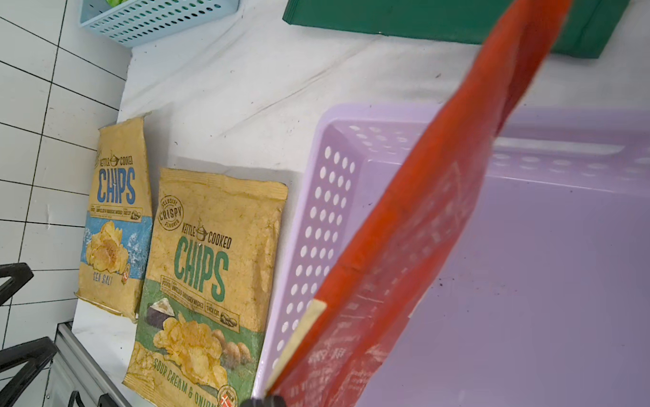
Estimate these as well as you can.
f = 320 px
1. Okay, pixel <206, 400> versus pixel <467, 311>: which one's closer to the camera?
pixel <467, 311>
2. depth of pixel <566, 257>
242 mm
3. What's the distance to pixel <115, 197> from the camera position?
475 mm
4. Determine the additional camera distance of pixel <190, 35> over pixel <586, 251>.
231 mm
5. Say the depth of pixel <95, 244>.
492 mm
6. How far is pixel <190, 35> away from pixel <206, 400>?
472 mm
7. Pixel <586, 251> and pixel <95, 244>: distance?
617 mm
